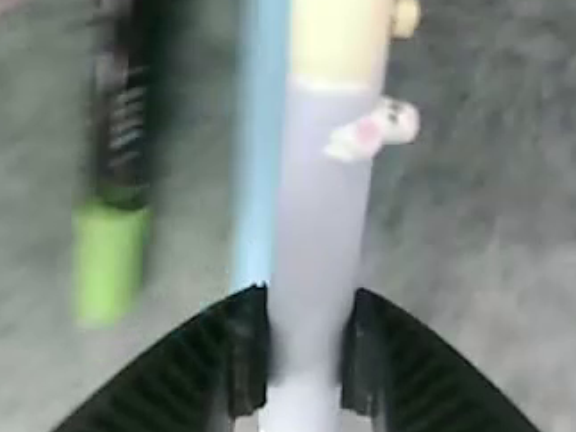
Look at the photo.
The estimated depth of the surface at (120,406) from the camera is 4.1 inches.
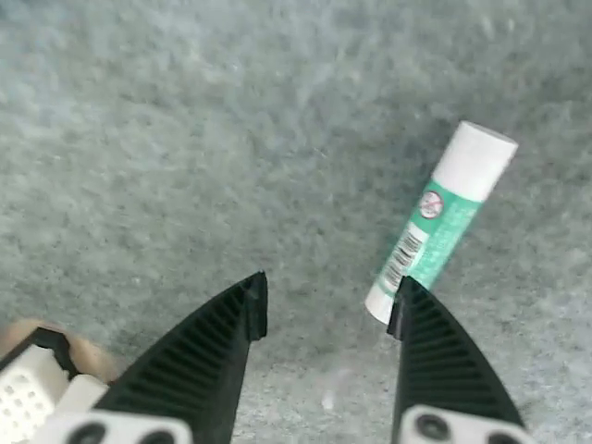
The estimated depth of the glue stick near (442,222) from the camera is 6.0 inches.
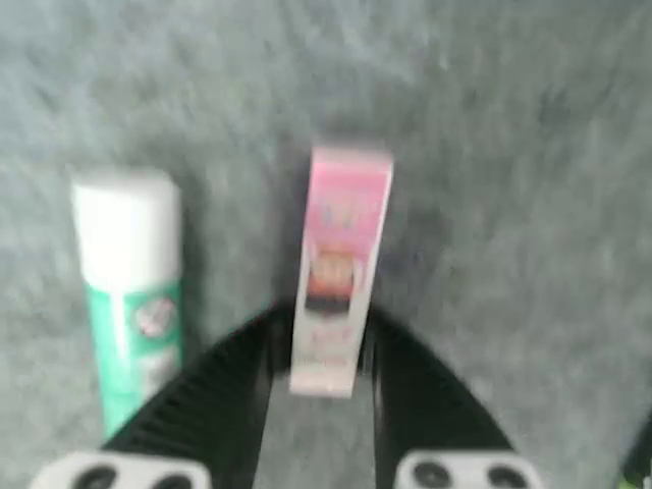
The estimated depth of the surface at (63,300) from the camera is 4.7 inches.
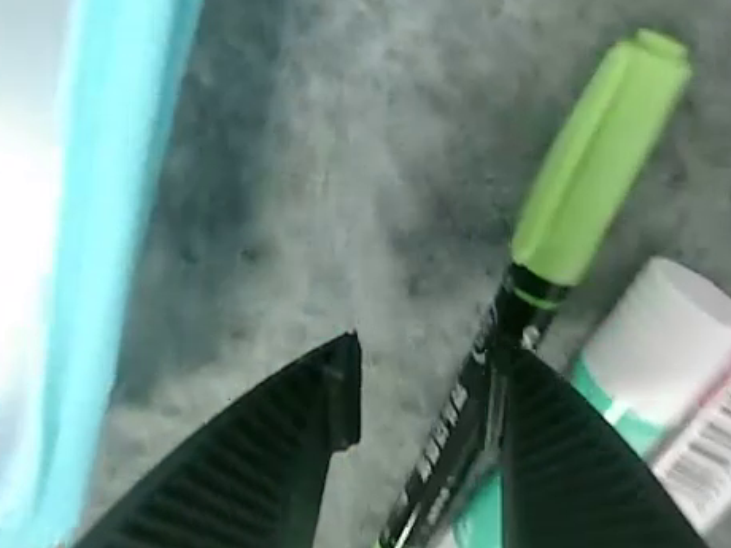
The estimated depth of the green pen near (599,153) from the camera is 4.3 inches.
